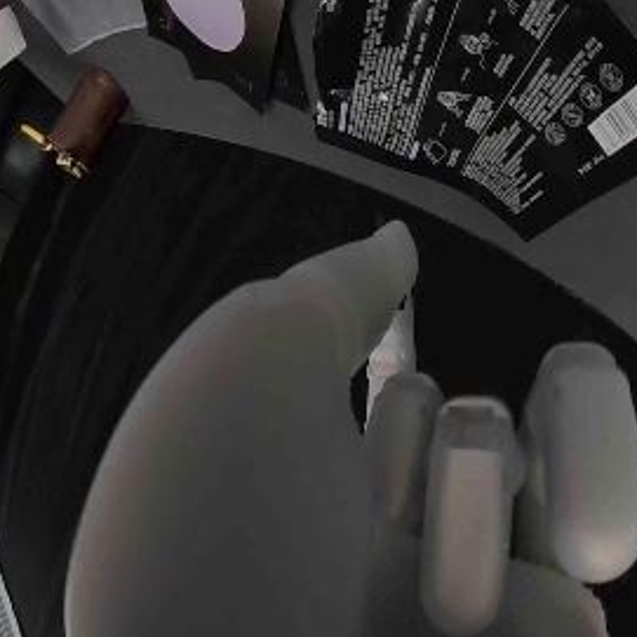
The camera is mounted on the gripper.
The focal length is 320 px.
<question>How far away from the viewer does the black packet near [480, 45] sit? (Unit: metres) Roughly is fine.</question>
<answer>I'd estimate 0.12 metres.</answer>
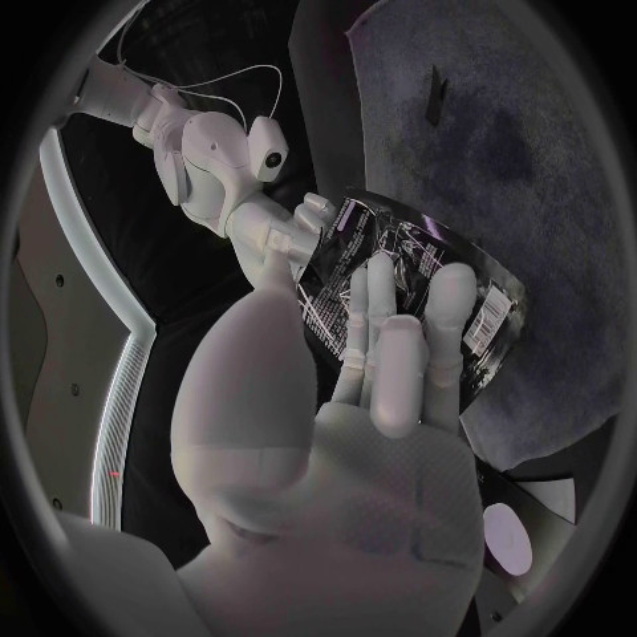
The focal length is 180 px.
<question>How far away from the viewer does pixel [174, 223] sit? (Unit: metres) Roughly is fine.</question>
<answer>I'd estimate 0.83 metres.</answer>
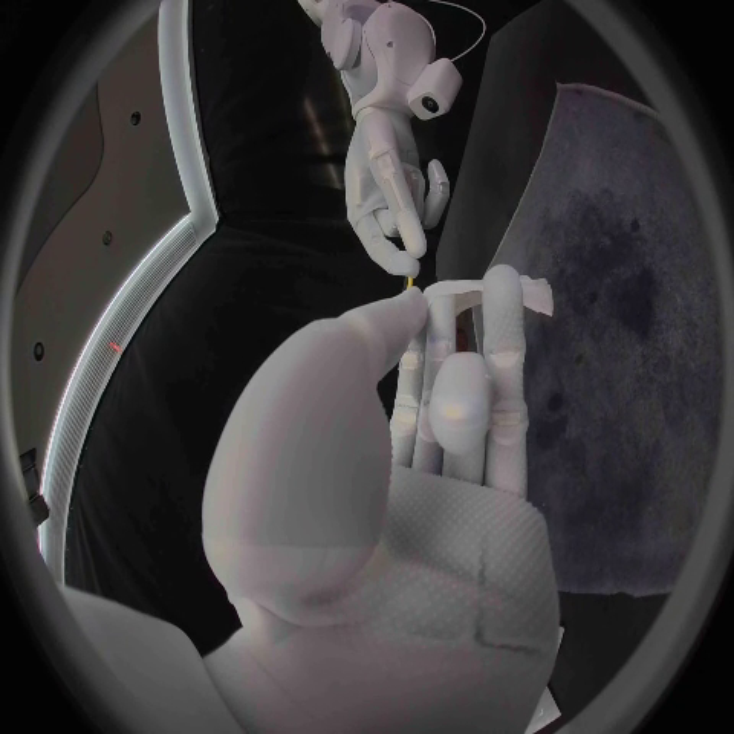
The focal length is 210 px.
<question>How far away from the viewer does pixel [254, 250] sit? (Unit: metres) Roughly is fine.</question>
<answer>I'd estimate 1.03 metres.</answer>
